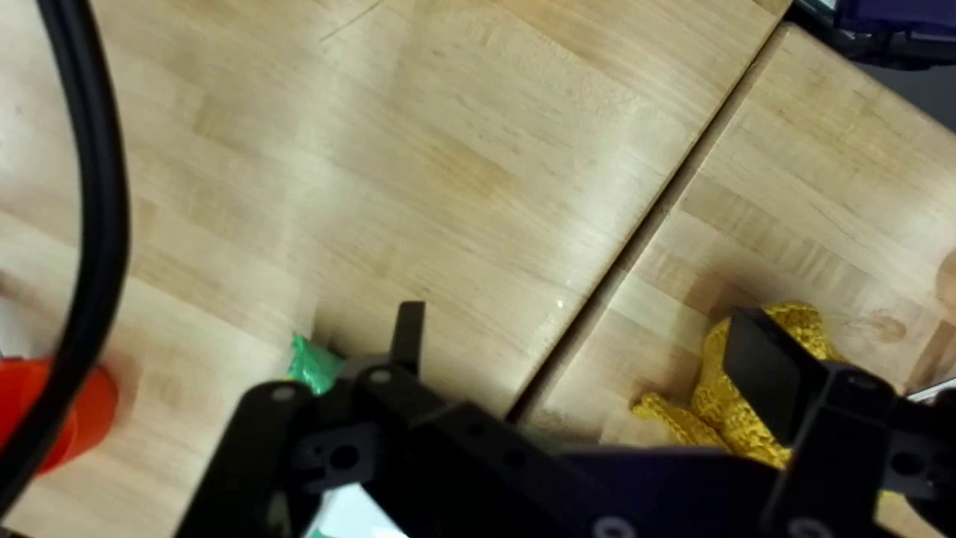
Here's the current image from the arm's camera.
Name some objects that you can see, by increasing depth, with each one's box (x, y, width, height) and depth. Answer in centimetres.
1. green plastic bag: [287, 335, 55, 60]; 33.3 cm
2. red plastic cup: [0, 359, 118, 115]; 35.1 cm

